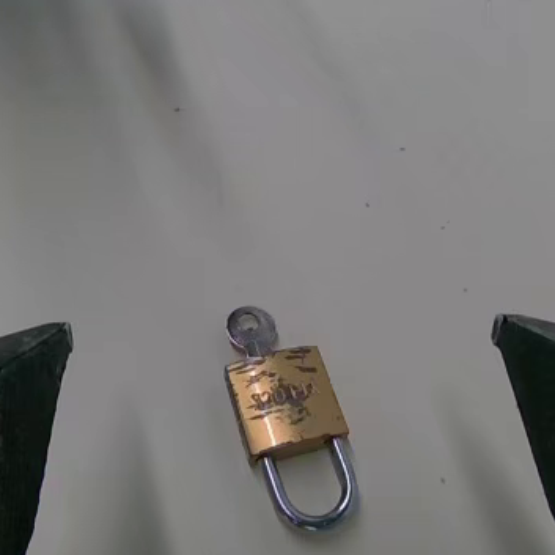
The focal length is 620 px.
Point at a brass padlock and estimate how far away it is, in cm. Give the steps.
Location: (283, 396)
Edge pixels: (248, 306), (330, 526)
Apparent span = √((330 − 248)² + (526 − 306)²) = 235 px
Actual span ≈ 6.0 cm
Depth = focal length × actual span / apparent span = 620 × 6.0 / 235 = 15.8 cm
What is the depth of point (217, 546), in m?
0.141
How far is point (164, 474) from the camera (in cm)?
14.9
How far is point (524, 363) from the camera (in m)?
0.093
